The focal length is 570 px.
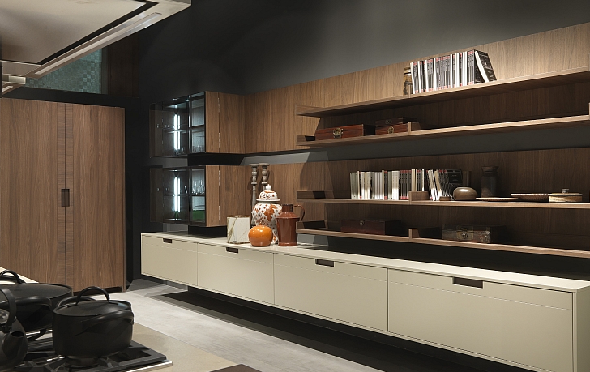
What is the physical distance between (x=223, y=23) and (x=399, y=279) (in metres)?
3.57

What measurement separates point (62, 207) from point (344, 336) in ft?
11.0

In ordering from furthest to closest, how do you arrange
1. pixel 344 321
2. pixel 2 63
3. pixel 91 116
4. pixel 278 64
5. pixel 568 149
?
pixel 91 116, pixel 278 64, pixel 344 321, pixel 568 149, pixel 2 63

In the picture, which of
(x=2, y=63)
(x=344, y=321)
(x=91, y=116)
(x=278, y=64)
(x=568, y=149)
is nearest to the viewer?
(x=2, y=63)

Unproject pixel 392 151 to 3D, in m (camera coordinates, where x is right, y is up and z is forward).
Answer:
(0.71, 0.25, 4.19)

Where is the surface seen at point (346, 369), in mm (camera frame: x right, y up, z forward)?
(332, -1181, 3676)

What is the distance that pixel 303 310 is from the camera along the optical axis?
13.5 ft

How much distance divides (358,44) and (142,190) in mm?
3823

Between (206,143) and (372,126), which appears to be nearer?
(372,126)

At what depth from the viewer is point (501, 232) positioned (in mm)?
3444

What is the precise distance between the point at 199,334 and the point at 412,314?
6.31 feet

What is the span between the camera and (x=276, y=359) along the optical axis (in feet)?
12.7

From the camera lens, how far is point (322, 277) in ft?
13.0

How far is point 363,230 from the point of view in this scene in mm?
4076

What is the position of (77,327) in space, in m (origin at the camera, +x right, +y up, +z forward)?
(-0.47, -0.30, 1.23)

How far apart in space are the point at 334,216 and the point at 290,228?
1.20 feet

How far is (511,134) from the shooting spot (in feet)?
11.4

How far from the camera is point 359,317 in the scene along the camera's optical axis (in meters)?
3.69

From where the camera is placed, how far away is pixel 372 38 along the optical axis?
4.32m

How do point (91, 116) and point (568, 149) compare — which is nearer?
point (568, 149)

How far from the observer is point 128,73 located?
23.4 feet

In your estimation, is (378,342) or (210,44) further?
(210,44)

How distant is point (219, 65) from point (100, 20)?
4.72m
